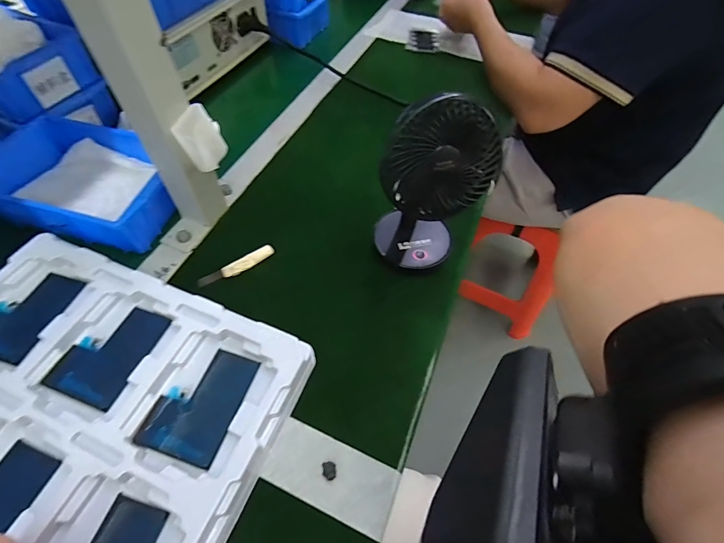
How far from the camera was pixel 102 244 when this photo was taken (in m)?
0.421

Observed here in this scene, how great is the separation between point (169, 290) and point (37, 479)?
17.1cm

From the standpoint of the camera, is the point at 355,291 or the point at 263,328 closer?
the point at 263,328

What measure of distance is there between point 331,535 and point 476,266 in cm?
120.1

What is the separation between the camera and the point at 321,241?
50.1 cm

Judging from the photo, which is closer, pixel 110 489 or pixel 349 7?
pixel 110 489

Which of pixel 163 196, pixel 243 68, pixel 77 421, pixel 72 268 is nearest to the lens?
pixel 77 421

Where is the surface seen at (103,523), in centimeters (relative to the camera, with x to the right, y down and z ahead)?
(-18.7, 18.2, 25.8)

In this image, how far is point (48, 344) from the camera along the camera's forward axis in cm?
32.7

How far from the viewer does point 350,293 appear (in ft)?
1.645

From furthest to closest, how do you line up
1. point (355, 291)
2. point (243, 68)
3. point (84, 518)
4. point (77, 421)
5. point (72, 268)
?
point (243, 68) → point (355, 291) → point (72, 268) → point (77, 421) → point (84, 518)

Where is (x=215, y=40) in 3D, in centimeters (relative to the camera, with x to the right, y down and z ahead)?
(-24.2, -38.2, 60.2)

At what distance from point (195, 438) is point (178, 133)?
0.900ft

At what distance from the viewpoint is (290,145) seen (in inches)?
21.71

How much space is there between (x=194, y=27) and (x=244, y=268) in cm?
41.8

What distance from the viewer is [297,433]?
0.318m

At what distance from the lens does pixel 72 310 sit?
0.348 meters

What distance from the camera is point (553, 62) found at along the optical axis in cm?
54.5

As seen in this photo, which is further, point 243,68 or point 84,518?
point 243,68

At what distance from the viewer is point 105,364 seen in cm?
32.0

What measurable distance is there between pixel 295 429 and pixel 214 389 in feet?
0.261

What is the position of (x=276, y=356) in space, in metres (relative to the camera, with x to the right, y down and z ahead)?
(-0.076, 0.076, 0.319)

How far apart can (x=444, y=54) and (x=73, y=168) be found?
0.643m
